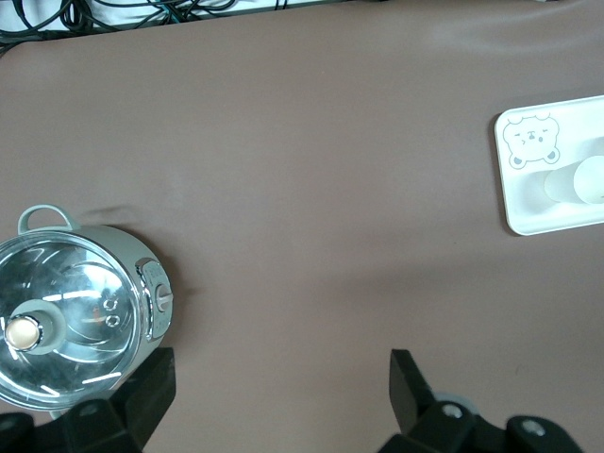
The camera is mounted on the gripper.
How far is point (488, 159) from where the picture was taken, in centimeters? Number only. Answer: 64.0
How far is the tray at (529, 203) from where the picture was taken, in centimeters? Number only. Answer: 64.2
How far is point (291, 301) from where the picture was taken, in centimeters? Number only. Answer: 63.4
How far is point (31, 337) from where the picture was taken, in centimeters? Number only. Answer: 43.4
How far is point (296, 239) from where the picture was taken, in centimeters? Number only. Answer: 63.1
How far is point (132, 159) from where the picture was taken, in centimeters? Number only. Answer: 61.6
